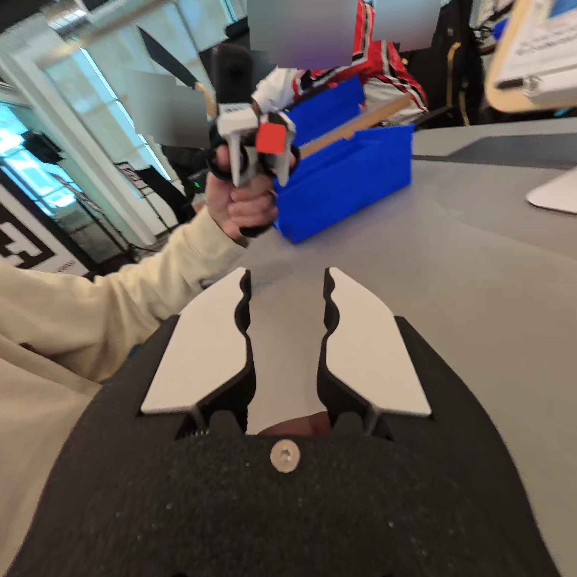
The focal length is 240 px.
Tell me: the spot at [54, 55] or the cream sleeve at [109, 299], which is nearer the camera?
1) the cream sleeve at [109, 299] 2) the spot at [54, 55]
1)
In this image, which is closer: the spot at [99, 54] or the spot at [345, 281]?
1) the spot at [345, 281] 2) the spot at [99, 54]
1)
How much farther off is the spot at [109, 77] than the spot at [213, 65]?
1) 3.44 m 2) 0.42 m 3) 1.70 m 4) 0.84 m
1)
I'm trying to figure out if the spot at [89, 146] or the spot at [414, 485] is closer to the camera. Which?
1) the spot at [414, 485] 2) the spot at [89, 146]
1)
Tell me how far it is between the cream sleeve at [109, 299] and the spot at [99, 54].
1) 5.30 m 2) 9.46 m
1)
